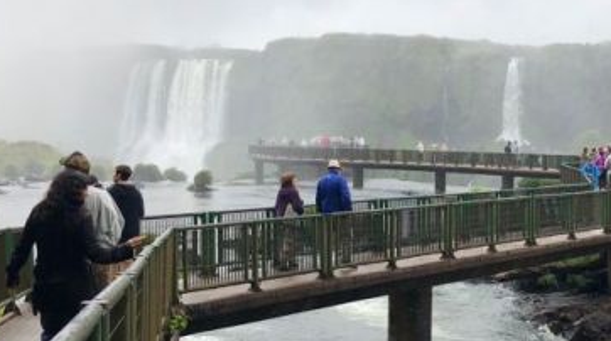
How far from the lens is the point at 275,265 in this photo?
14.0m

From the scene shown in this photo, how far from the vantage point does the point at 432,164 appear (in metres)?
52.4

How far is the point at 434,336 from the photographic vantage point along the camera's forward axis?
19463 mm

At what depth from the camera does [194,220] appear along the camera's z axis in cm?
1631

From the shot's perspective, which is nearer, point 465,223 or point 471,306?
point 465,223

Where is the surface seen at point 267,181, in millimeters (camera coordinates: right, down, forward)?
(-3003, 907, 76370)

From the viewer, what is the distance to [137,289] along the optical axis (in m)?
6.27

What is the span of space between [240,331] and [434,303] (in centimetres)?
567

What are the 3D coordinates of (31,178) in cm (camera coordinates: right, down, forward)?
(-2196, 68, 7856)

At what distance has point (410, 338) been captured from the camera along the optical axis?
634 inches

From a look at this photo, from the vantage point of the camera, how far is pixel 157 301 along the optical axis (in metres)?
8.83

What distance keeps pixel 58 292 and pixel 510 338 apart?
13.6 metres

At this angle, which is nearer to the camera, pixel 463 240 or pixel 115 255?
pixel 115 255

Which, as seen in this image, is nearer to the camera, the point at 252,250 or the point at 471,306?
the point at 252,250

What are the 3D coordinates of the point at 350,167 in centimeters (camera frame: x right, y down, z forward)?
(307, -17, 6409)

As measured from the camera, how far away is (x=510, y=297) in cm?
2345

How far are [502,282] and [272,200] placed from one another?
29023 millimetres

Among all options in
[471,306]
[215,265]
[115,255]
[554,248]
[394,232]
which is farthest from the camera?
[471,306]

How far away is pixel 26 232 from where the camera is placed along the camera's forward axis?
705cm

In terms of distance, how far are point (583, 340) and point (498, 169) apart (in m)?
29.5

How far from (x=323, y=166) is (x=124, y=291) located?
58.8 metres

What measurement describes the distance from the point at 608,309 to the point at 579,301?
3.22 metres

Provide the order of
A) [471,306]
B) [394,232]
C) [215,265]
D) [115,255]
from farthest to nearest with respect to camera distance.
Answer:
[471,306] > [394,232] > [215,265] > [115,255]
